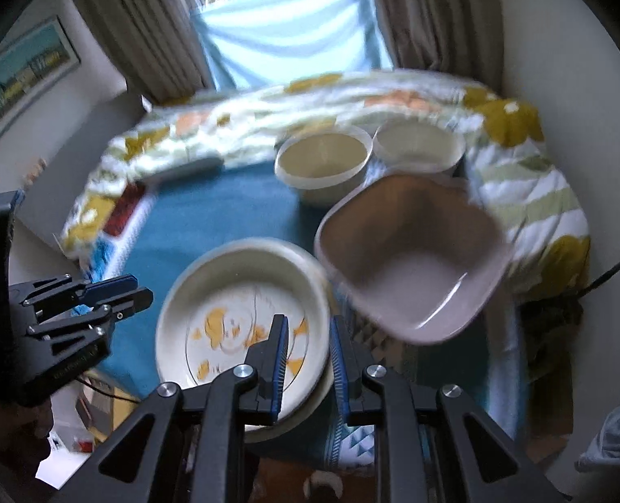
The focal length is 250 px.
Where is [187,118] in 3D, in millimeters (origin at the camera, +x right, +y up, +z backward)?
(-559, 617, -941)

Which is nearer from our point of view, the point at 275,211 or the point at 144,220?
the point at 275,211

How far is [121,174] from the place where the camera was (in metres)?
0.79

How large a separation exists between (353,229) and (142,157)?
102.4 centimetres

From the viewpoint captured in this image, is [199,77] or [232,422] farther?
[199,77]

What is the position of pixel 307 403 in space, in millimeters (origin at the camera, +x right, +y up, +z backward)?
(-2, -105, -151)

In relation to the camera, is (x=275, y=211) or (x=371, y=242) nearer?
(x=371, y=242)

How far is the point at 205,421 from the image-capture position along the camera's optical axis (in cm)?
5.0

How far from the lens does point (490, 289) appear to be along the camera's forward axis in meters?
0.14

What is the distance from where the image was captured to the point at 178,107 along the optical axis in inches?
42.56

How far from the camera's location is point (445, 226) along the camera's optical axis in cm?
21.3

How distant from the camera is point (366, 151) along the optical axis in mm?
249

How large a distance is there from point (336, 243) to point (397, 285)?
0.07 m

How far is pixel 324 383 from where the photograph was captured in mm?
158

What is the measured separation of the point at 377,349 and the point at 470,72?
1265 millimetres

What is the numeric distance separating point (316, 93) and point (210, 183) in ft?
2.09

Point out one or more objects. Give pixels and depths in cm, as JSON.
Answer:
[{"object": "mauve bowl", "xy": [412, 259], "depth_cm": 22.7}, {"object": "cream bowl", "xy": [322, 162], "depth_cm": 30.2}]

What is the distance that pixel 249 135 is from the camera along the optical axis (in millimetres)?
745
